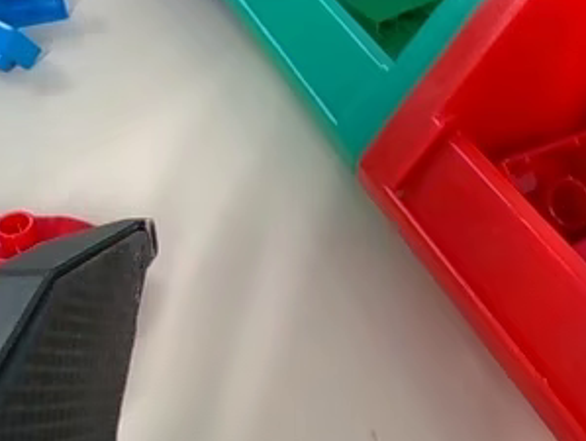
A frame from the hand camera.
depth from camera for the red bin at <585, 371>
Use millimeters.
The depth is 150 mm.
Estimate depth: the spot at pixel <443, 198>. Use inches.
Estimated at 7.3 in.
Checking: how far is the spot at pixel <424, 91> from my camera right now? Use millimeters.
About 191 mm.
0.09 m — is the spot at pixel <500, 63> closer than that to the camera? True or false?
false
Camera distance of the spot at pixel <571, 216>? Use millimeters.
About 189 mm from the camera.
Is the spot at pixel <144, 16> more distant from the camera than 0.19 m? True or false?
true
